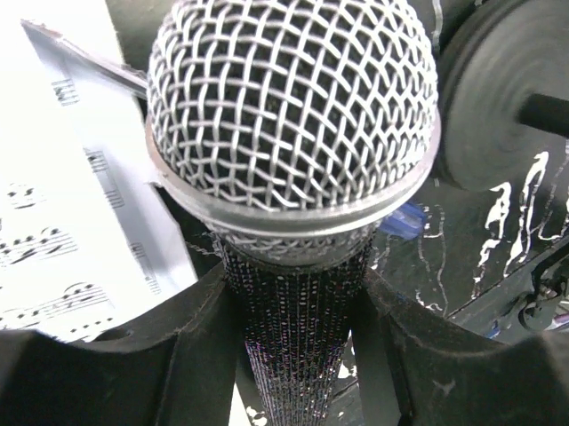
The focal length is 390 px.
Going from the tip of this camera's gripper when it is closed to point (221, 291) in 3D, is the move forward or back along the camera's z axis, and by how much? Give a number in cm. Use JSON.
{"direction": "back", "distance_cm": 4.3}

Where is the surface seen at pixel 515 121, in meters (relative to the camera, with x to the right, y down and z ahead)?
(0.129, -0.051, 0.208)

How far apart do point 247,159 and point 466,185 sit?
19.2 cm

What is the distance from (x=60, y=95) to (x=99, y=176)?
0.095 feet

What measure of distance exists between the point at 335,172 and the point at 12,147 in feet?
0.376

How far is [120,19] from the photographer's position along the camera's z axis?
0.125 meters

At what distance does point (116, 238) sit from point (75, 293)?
0.028 metres

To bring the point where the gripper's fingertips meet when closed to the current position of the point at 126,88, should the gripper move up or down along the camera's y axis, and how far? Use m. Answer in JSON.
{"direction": "up", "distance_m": 0.061}

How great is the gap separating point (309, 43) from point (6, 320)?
155 mm

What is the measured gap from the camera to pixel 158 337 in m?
0.071

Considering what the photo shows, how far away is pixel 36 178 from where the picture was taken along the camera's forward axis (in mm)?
131

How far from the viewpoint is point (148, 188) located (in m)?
0.149

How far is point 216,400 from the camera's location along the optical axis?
10.1cm

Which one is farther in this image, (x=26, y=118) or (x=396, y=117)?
(x=26, y=118)

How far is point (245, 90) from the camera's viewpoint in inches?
2.31

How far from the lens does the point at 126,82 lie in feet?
0.433

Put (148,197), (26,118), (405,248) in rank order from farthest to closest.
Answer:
(405,248) → (148,197) → (26,118)

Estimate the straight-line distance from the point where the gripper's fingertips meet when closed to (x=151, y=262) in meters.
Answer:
0.061

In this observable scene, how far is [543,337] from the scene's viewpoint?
0.035m

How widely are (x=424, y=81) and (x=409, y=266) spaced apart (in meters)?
0.205

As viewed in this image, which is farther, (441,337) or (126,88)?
(126,88)

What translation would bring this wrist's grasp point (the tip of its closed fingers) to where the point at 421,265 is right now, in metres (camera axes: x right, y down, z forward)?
(0.089, 0.017, 0.108)

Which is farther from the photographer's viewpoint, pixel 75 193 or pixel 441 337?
pixel 75 193

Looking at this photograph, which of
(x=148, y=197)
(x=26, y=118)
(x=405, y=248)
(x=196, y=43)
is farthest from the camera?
(x=405, y=248)

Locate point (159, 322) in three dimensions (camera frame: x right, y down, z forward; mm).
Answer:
(-27, 23, 83)

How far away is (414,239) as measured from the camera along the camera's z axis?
0.242 m

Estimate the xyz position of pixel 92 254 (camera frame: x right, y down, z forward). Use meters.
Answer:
(-0.074, 0.016, 0.150)
